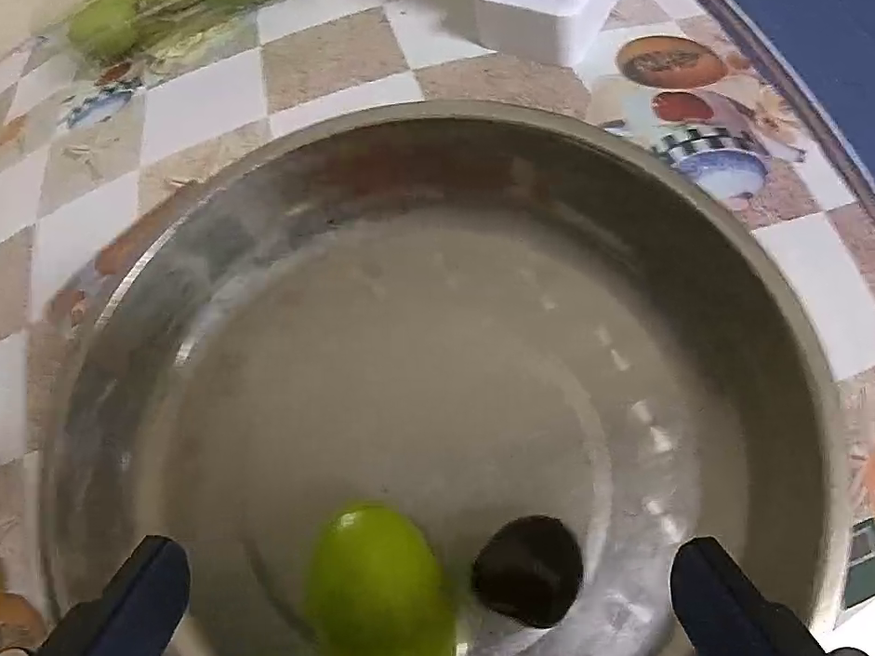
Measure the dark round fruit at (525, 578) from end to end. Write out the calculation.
Actual size ~ 2.8 cm
Endpoints: (506, 617), (556, 518)
Size in the image = sqrt((556 - 506)**2 + (617 - 518)**2) = 111 px
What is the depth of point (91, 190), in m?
0.235
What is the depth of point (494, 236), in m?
0.186
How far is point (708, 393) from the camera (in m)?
0.156
